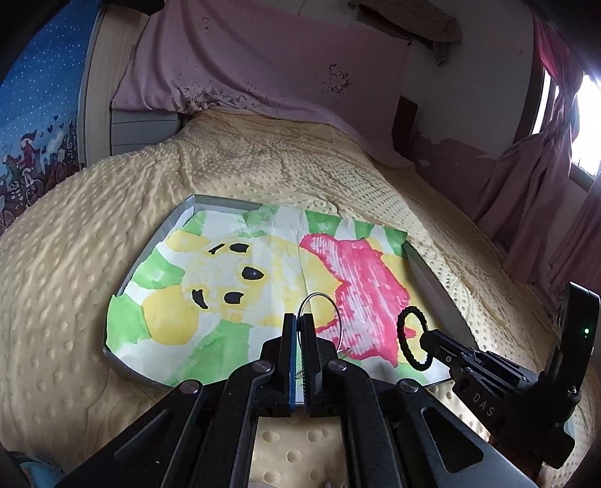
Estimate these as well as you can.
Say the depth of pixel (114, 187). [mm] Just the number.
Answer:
264
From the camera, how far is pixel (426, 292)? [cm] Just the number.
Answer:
29.6
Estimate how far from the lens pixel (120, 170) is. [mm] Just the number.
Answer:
302
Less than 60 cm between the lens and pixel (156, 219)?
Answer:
yep
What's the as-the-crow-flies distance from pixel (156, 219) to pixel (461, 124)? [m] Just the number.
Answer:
1.552
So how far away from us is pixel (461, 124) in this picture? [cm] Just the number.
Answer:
93.4
